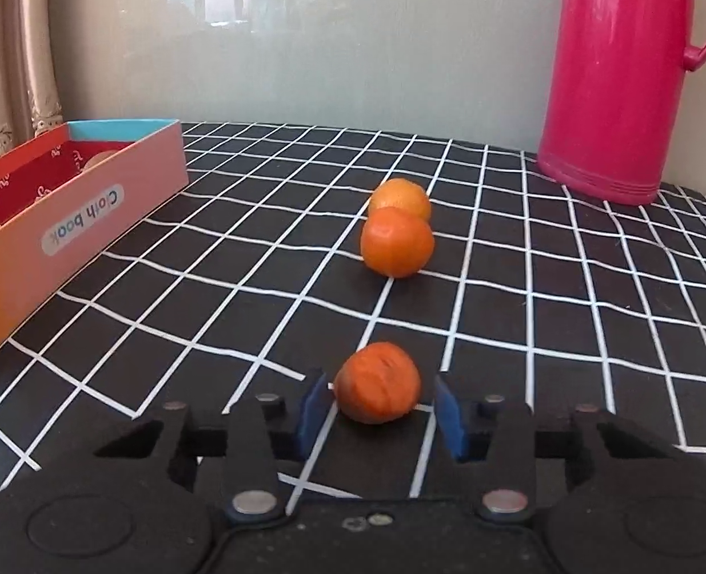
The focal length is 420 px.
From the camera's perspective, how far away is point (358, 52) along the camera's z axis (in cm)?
43.5

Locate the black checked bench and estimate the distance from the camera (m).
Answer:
[591, 303], 0.210 m

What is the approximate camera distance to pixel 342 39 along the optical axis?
0.43 meters

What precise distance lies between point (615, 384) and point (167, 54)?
634mm

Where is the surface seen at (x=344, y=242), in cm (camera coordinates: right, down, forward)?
(-0.5, -2.7, 25.9)

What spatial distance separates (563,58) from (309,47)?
0.29 m

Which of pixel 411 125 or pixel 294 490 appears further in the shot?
pixel 411 125

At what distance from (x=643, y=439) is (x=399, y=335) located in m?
0.13

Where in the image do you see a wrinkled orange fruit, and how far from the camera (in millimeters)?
(378,383), 148 millimeters

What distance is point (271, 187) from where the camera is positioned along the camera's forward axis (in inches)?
12.88

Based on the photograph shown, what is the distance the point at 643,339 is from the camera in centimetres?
18.5

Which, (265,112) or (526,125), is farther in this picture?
(265,112)

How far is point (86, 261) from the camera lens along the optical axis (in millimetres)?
239

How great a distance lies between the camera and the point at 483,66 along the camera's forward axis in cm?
40.0

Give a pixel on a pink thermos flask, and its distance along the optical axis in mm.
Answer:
(625, 45), 252 mm

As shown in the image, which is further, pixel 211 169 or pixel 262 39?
pixel 262 39

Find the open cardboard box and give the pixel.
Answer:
(76, 228)

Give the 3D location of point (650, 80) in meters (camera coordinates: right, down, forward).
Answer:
(0.243, -0.171, 0.257)

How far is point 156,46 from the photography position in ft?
1.63

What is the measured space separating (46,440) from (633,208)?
0.44 m

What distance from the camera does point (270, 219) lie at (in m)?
0.28
